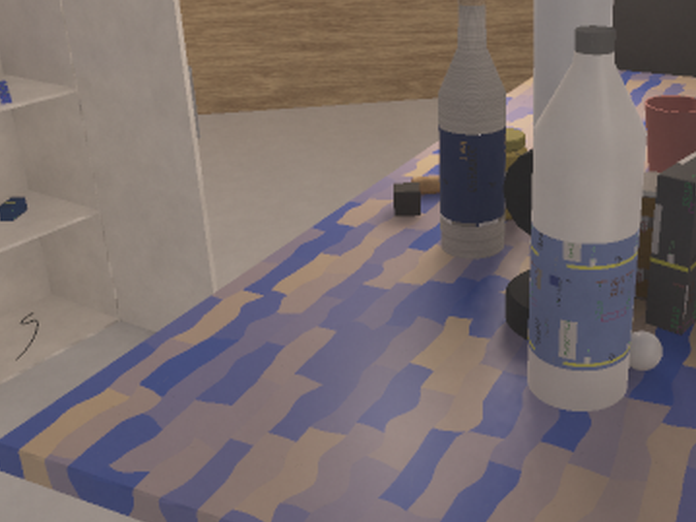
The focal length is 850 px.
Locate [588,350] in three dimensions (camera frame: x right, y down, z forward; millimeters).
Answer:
(195, 73, 672)

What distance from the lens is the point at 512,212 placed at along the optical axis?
764 mm

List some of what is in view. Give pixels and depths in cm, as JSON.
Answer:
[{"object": "cup", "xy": [673, 129], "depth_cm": 109.9}, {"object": "box", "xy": [687, 241], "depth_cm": 74.7}, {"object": "bulb", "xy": [644, 352], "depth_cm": 72.3}, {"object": "bottle", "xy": [584, 231], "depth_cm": 62.8}]

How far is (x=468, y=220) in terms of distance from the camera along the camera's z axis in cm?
94.9

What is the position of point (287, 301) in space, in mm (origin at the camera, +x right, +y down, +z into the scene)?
(-59, 42, 910)

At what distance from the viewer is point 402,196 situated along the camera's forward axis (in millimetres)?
1080

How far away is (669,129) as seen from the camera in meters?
1.101

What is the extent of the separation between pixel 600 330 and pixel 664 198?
16.7cm

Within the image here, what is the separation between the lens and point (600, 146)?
1.957ft

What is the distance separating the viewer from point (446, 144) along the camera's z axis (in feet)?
3.037

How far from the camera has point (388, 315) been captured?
2.849ft

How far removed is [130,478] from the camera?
681 mm
